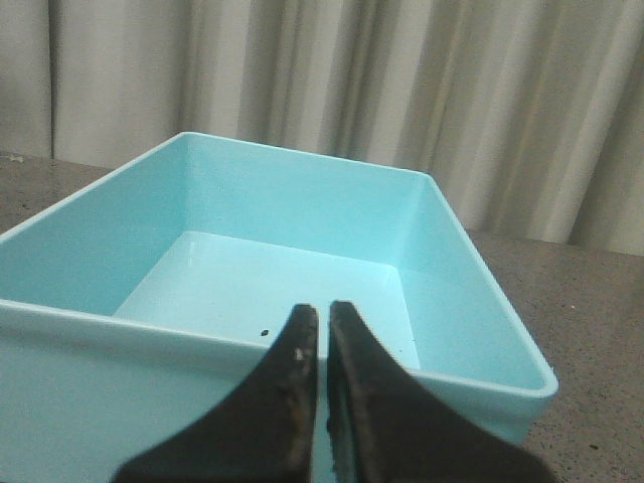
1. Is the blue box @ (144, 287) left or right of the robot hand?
Left, I think.
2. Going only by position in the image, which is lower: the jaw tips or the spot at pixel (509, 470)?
The spot at pixel (509, 470) is lower in the image.
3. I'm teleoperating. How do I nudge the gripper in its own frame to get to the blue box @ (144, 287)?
It's 13.5 cm left, 11.2 cm down and 24.9 cm forward.
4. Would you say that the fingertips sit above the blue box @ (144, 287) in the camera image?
No.
